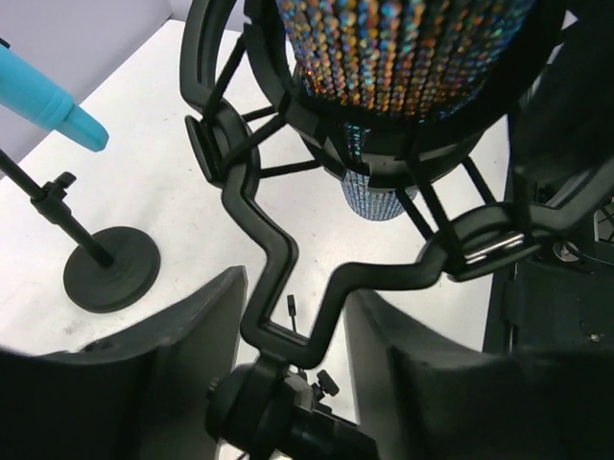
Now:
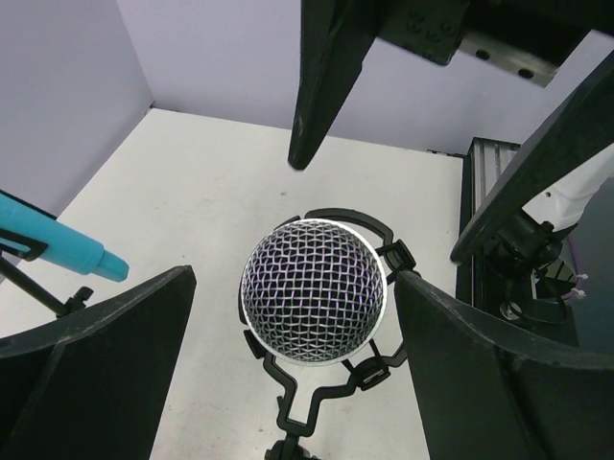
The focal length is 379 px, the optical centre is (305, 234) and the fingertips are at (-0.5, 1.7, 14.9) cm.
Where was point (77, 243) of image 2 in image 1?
[34, 84]
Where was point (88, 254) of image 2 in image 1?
[51, 101]
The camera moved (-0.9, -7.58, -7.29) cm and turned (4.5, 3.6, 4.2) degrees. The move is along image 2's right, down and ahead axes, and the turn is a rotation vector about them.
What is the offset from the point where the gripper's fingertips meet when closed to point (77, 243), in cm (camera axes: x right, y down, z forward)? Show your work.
Match in image 1: (34, 84)
Lens distortion: small
Corrected for the turn = (34, 84) rotated by (-4.5, -3.6, -4.2) degrees = (-6, 132)
Shift in y = 132 − 243 = -111 px
Pixels from centre = 132 − 234 = -102 px
Depth = (focal length × move down − pixels from centre × move ahead) / shift = (379 × (-7.58) − (-102) × (-7.29)) / (-111) = (-2872.82 − 743.58) / (-111) = -3616.4 / (-111) = 32.6 cm
Right of the camera ≈ -19.9 cm
Down from the camera ≈ 0.8 cm
Offset = (right, down, depth) − fingertips = (-19.9, 0.8, 32.6) − (-0.5, 1.7, 14.9) = (-19.4, -0.9, 17.7) cm
Between the fingers? no
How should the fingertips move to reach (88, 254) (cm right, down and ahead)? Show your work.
Match in image 1: (51, 101)
Lens distortion: small
Corrected for the turn = (51, 101) rotated by (-4.5, -3.6, -4.2) degrees = (13, 148)
Shift in y = 148 − 254 = -106 px
Pixels from centre = 148 − 234 = -86 px
Depth = (focal length × move down − pixels from centre × move ahead) / shift = (379 × (-7.58) − (-86) × (-7.29)) / (-106) = (-2872.82 − 626.94) / (-106) = -3499.76 / (-106) = 33.0 cm
Right of the camera ≈ -19.1 cm
Down from the camera ≈ 1.8 cm
Offset = (right, down, depth) − fingertips = (-19.1, 1.8, 33.0) − (-0.5, 1.7, 14.9) = (-18.6, 0.1, 18.1) cm
Between the fingers? no
